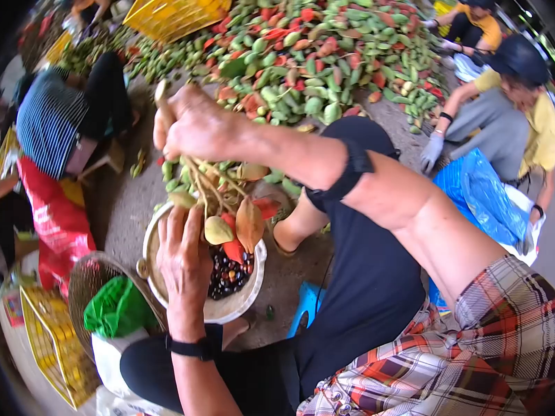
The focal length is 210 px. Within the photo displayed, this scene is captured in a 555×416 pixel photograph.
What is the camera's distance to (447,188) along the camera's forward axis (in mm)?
595

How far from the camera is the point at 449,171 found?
0.604 m

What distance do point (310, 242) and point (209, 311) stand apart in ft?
1.329

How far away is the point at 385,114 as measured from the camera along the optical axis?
2.661ft

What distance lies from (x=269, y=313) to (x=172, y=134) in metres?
0.651

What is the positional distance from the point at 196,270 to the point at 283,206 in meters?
0.461

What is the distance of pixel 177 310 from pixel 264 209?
0.635 ft

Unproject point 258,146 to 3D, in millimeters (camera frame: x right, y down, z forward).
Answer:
(-17, -53, 179)

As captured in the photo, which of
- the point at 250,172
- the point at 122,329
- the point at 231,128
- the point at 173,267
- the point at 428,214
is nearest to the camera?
the point at 231,128

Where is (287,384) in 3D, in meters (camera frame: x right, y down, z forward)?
(0.012, 0.300, 0.271)

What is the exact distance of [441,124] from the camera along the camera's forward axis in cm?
67.1

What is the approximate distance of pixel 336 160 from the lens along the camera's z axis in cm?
19.1

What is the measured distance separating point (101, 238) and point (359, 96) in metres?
1.316

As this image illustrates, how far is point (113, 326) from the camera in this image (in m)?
0.405

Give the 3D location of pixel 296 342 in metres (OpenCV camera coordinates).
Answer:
(0.031, 0.235, 0.317)

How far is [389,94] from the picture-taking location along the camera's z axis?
0.814 m

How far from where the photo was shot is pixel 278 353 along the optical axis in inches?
12.57

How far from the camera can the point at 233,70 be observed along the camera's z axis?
0.716 metres

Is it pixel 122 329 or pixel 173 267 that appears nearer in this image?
pixel 173 267

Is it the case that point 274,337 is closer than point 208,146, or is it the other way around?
point 208,146

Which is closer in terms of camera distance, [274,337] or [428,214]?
[428,214]

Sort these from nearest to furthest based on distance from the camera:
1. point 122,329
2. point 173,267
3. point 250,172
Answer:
point 173,267
point 250,172
point 122,329

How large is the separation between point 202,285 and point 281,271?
0.485 meters
